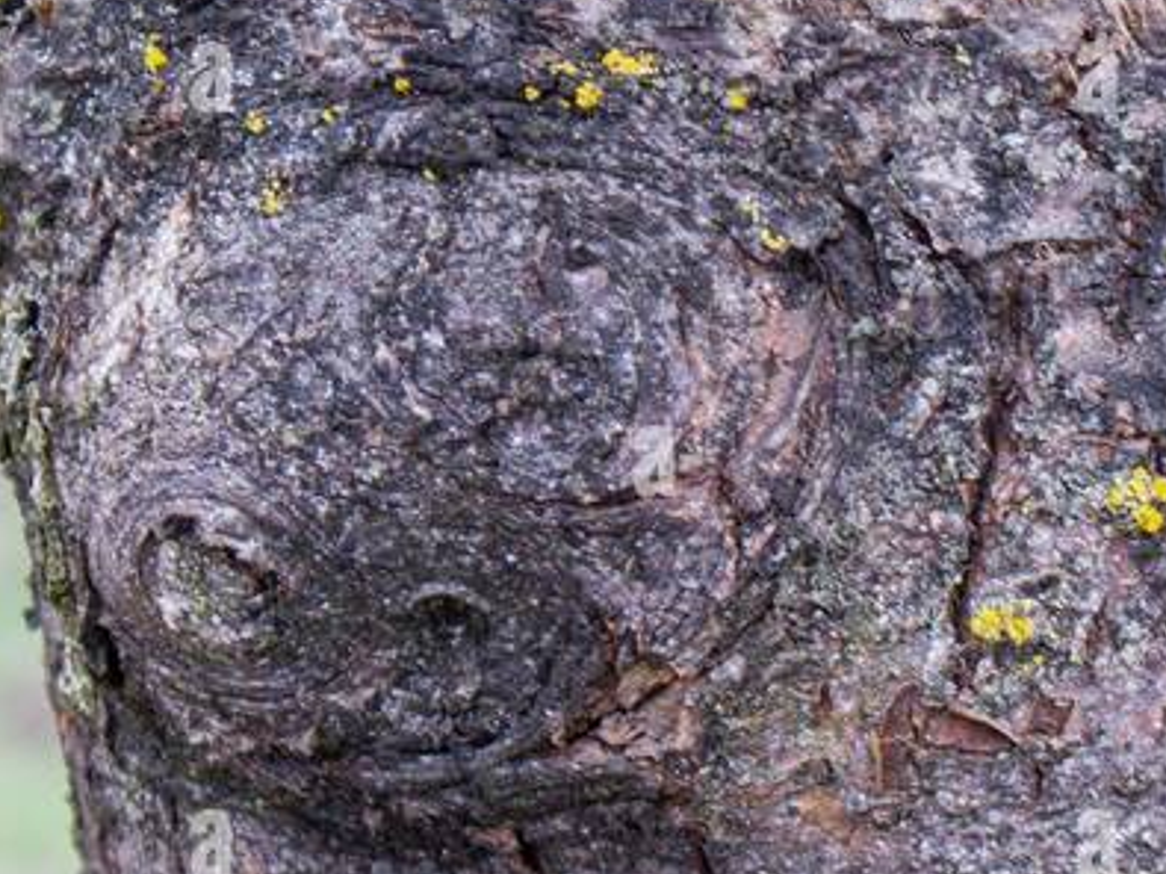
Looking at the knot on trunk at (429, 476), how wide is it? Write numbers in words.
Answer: eight centimetres
